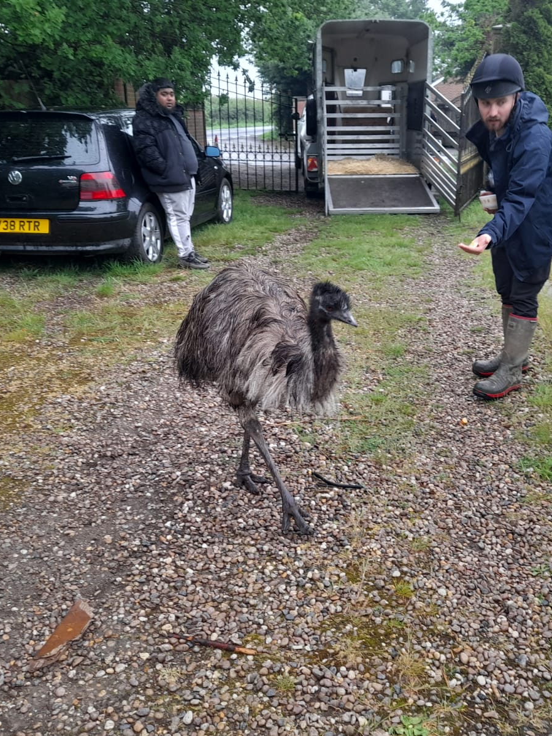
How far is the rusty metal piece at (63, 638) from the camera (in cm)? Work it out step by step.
Endpoints: (85, 601), (32, 671)
Real size ≈ 40.0 cm
Size in pixels = √((85 − 32)² + (671 − 601)²) = 88 px
Focal length ≈ 670 px
Depth = focal length × real size / size in pixels = 670 × 40.0 / 88 = 304.5 cm
